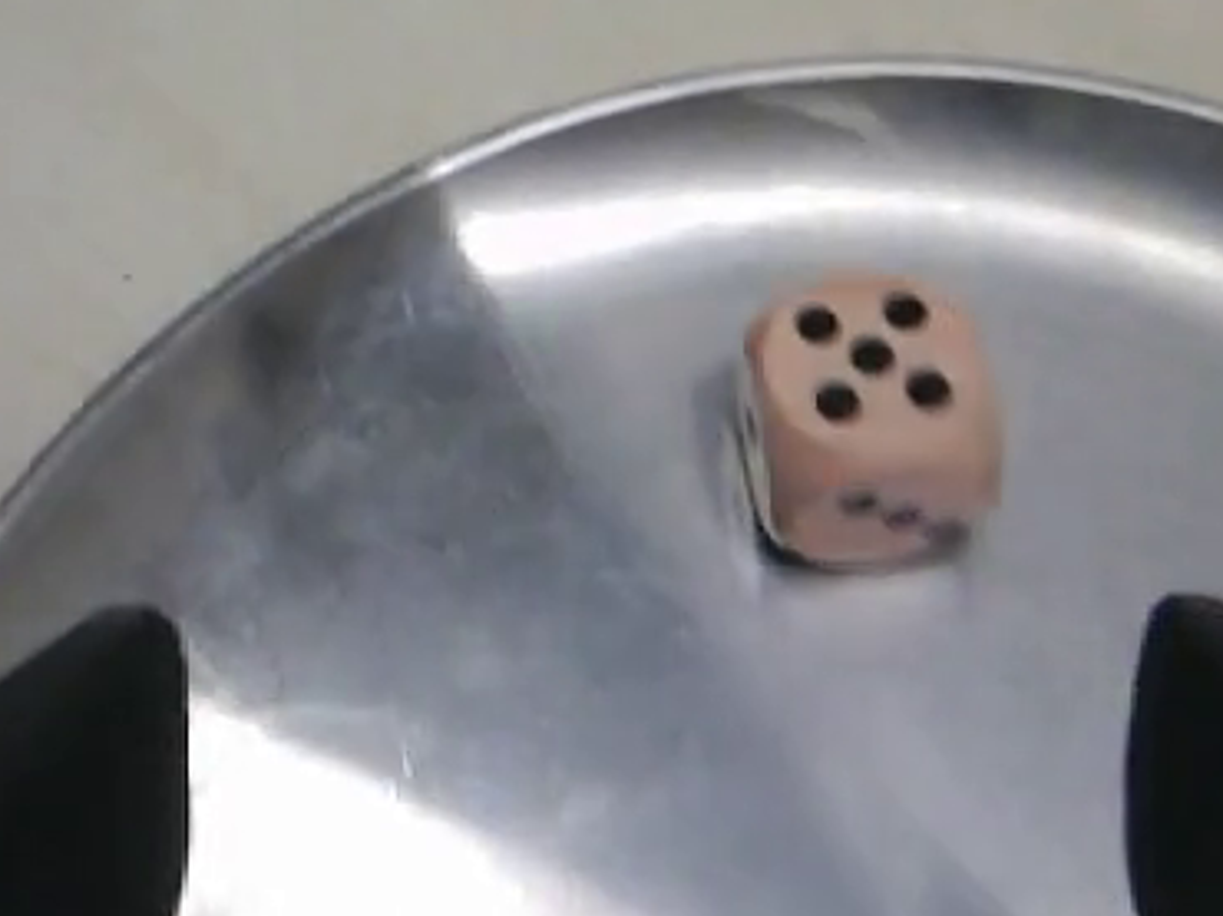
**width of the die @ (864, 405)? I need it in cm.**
roughly 3 centimeters

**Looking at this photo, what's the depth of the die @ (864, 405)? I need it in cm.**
roughly 20 centimeters

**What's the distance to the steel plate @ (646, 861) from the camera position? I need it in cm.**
roughly 20 centimeters

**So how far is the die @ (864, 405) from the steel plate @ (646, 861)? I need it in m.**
roughly 0.06 meters

